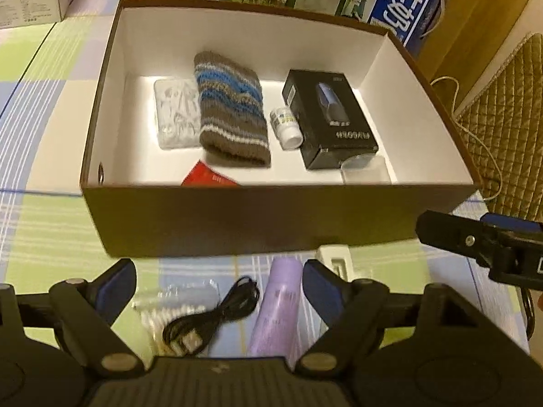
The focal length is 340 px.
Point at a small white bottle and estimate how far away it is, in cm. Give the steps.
Position in the image: (286, 127)
Edge pixels: (277, 108), (295, 149)
Size in pixels = √((295 − 277)² + (149 − 108)²) = 45 px
Physical size ≈ 5.1 cm
Distance = focal length × physical size / size in pixels = 340 × 5.1 / 45 = 38.5 cm
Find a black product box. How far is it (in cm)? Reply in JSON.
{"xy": [330, 118], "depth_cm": 36.1}
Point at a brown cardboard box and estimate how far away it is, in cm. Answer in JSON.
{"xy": [275, 221], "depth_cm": 25.2}
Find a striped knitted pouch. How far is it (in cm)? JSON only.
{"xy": [231, 109], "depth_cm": 35.5}
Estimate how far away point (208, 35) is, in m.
0.372
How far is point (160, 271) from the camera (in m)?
0.290
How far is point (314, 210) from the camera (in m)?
0.245
